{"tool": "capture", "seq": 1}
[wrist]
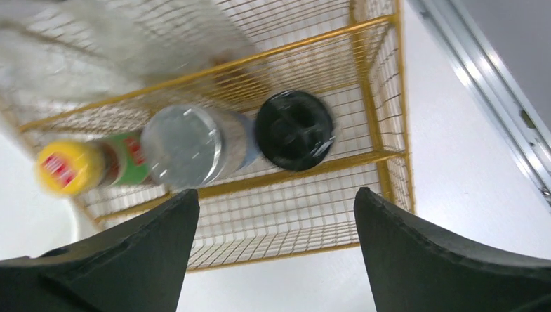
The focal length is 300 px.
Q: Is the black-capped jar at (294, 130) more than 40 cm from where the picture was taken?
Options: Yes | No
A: No
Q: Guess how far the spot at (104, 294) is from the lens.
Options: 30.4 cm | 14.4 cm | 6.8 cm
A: 6.8 cm
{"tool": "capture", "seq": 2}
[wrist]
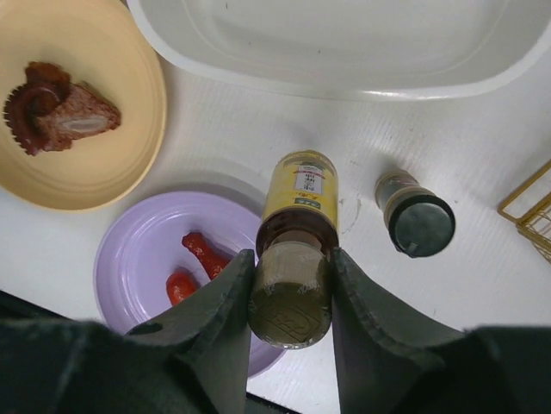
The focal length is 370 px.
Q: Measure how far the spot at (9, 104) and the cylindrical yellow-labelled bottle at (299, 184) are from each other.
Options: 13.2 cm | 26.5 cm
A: 26.5 cm
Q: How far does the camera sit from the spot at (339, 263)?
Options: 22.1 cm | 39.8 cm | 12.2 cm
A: 12.2 cm
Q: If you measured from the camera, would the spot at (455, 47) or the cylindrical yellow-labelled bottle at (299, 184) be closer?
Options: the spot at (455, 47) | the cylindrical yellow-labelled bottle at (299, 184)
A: the cylindrical yellow-labelled bottle at (299, 184)
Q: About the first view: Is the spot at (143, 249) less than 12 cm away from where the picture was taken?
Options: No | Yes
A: Yes
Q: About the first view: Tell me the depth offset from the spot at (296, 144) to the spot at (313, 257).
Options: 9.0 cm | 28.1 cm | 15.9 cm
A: 15.9 cm
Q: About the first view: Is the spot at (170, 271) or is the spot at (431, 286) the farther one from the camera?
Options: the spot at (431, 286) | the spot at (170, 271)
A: the spot at (170, 271)
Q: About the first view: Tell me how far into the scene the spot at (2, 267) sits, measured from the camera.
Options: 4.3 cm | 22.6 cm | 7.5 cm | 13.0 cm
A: 4.3 cm
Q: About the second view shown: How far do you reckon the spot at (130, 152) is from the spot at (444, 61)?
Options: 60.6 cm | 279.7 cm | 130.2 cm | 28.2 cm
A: 28.2 cm
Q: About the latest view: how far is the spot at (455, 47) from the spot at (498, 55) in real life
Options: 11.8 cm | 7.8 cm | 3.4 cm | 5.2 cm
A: 5.2 cm
